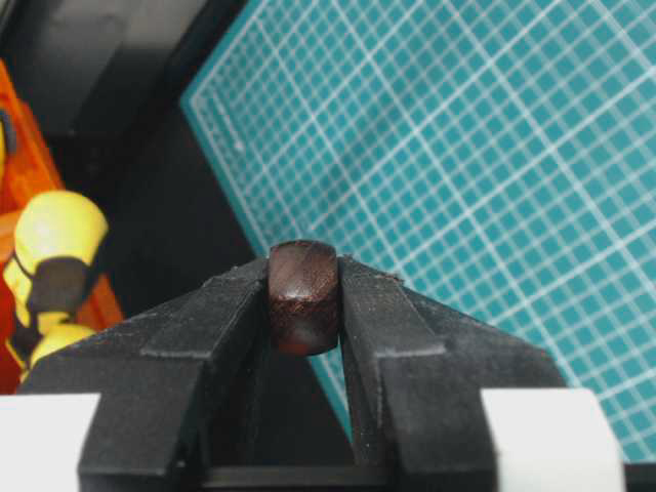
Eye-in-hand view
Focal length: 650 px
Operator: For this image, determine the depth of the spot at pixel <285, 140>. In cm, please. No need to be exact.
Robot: 41 cm
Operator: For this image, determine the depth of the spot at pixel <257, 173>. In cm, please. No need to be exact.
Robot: 43 cm
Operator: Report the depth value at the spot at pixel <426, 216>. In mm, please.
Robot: 344 mm
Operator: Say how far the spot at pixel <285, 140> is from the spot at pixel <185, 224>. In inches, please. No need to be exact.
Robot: 5 in
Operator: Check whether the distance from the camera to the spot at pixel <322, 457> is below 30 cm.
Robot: Nope
